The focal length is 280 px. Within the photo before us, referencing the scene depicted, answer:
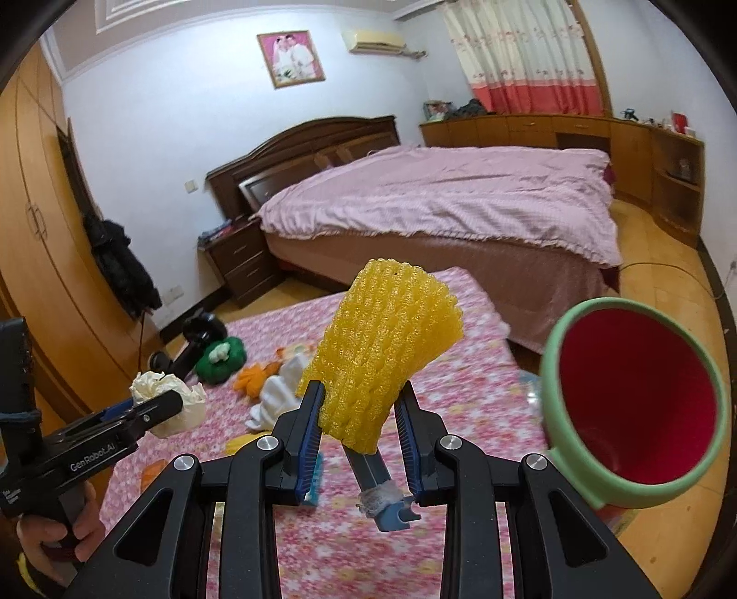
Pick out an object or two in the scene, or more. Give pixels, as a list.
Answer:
- yellow foam fruit net (383,360)

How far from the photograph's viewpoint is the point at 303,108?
6.616ft

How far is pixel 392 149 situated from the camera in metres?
2.442

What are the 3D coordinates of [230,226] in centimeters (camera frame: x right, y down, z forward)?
(-95.5, -64.7, 184.2)

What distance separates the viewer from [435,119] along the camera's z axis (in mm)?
2831

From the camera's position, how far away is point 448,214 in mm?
855

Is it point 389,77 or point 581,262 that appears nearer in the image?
point 581,262

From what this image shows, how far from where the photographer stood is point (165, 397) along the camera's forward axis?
162 mm

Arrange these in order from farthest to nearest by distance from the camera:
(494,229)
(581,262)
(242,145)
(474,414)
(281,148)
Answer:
1. (281,148)
2. (242,145)
3. (494,229)
4. (581,262)
5. (474,414)

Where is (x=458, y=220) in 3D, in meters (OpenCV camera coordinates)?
(0.298, -0.296, 0.817)

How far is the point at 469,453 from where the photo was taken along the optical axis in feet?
0.228

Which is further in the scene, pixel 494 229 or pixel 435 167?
pixel 435 167

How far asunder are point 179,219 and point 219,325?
181.8cm

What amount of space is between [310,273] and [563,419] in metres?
1.598

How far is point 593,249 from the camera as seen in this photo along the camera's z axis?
51.5 cm

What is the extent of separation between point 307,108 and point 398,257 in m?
2.045

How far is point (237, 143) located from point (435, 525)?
8.029 ft

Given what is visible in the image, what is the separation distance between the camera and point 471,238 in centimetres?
75.6
